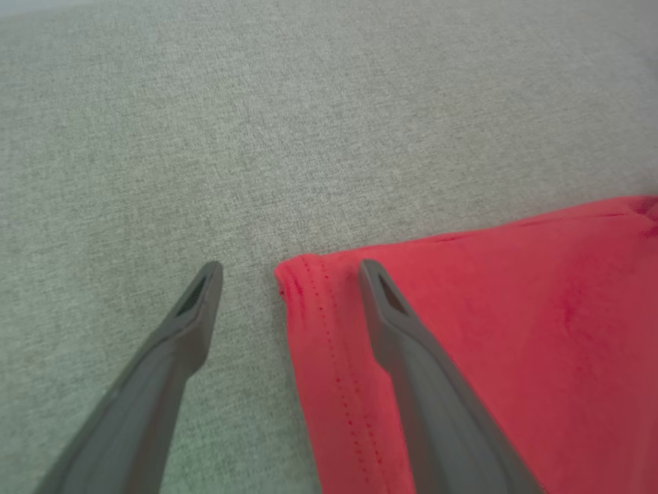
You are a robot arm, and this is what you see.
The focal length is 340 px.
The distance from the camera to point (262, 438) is 3.8 inches.
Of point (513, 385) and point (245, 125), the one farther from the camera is point (245, 125).
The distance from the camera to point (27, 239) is 4.0 inches.
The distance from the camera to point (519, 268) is 5.3 inches.
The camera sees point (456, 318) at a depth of 4.8 inches.
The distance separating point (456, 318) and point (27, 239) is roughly 6.0 inches.
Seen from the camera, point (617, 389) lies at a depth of 4.9 inches.
